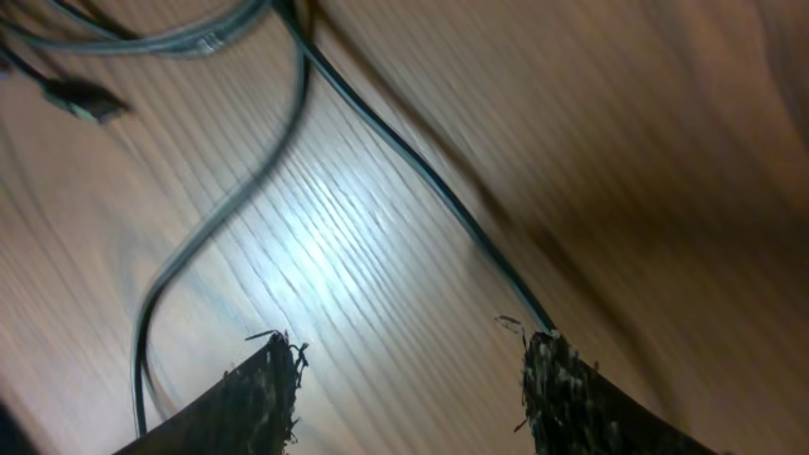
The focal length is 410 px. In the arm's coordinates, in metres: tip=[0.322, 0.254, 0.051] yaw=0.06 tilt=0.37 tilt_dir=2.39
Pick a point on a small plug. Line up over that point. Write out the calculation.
Small plug: at (82, 99)
Going straight down, the gripper lands at: (443, 295)
Gap right in the picture: about -0.162 m
Gap up in the picture: about 0.075 m
Picture right, in the arm's axes = (cos(yaw), sin(yaw)) = (cos(0.06), sin(0.06)) = (0.998, 0.060)
Picture up, in the arm's axes = (-sin(yaw), cos(yaw)) = (-0.060, 0.998)
Move = gap right * picture right + gap up * picture up = -0.162 * (0.998, 0.060) + 0.075 * (-0.060, 0.998) = (-0.166, 0.065) m
New position = tip + move = (0.322, 0.254) + (-0.166, 0.065) = (0.156, 0.319) m
Length of the move = sqrt((-0.166)^2 + 0.065^2) = 0.178 m
Lined up before the move (within 0.02 m)? 0.178 >= 0.02, so no
